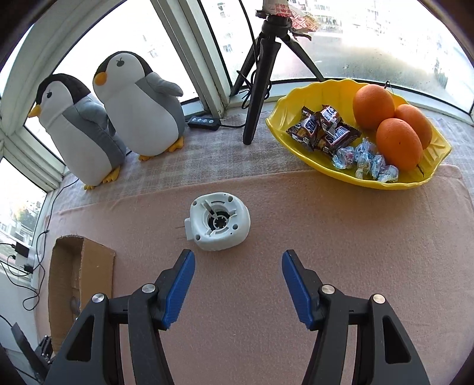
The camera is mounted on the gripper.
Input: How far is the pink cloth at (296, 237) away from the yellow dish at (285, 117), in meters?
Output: 0.16
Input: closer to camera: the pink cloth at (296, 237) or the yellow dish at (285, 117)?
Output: pink cloth
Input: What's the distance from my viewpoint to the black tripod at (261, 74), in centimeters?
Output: 19
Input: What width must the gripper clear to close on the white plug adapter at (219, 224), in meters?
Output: 0.07
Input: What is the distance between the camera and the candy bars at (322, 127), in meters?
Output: 0.20
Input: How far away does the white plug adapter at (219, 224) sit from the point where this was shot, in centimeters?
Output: 19
